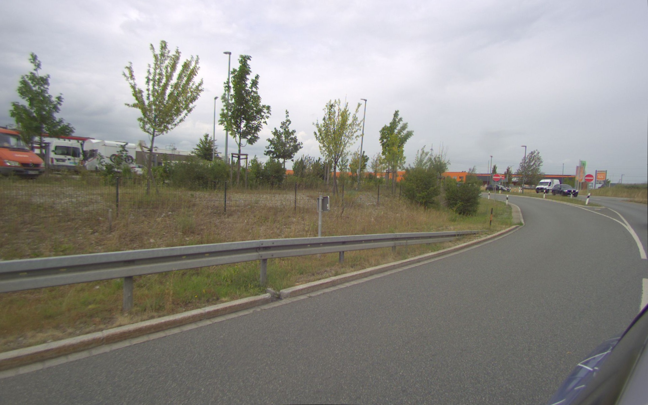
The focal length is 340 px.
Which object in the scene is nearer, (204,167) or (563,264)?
(563,264)

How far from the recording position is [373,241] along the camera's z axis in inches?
298

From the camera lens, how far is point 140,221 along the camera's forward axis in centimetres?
889

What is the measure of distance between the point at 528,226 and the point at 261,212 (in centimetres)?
1332

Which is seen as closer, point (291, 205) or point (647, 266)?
point (647, 266)

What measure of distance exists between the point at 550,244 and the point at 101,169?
1849 cm

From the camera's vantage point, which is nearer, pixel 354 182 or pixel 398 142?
pixel 398 142

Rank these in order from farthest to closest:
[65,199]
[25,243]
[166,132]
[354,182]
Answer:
[354,182] > [166,132] > [65,199] > [25,243]

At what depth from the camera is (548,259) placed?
804 cm

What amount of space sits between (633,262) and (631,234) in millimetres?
7612

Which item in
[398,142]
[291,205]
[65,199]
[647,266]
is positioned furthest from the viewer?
[398,142]

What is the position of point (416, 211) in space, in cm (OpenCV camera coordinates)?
(484, 61, 1680)

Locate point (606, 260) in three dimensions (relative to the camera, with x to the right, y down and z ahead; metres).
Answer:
(6.92, 1.43, 8.09)

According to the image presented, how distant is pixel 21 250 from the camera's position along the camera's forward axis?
6.61 metres

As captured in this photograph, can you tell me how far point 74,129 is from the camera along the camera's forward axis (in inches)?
729

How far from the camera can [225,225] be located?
33.1 ft

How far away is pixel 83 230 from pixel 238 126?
9841 mm

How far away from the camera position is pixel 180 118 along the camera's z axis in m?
10.7

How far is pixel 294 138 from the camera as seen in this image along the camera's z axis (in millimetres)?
28258

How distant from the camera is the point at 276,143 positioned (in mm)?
26656

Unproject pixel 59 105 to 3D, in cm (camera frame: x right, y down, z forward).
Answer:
(-1375, -473, 1772)

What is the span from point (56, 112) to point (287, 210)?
14.4 m

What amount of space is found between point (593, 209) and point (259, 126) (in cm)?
2778
